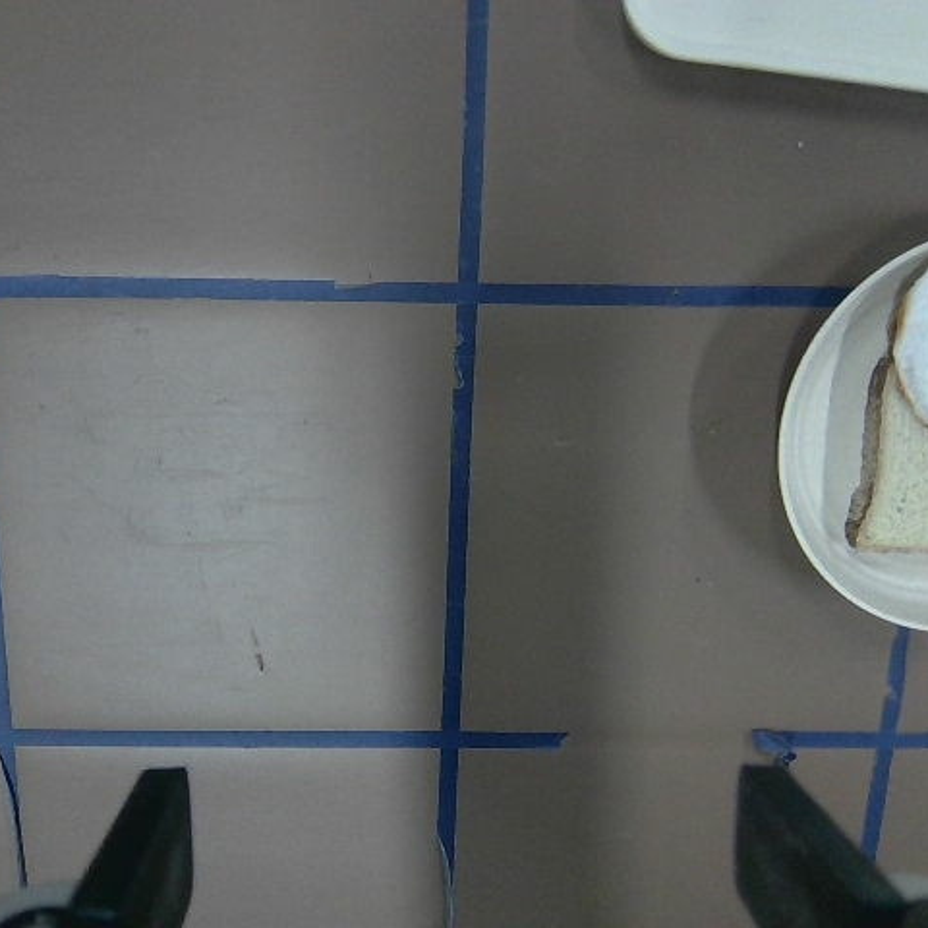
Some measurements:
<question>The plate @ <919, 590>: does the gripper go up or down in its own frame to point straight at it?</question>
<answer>down</answer>
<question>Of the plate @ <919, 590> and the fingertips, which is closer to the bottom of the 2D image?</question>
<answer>the fingertips</answer>
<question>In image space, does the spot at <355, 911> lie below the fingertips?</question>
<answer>yes</answer>
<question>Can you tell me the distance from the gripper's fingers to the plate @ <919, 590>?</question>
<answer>approx 15.7 in</answer>
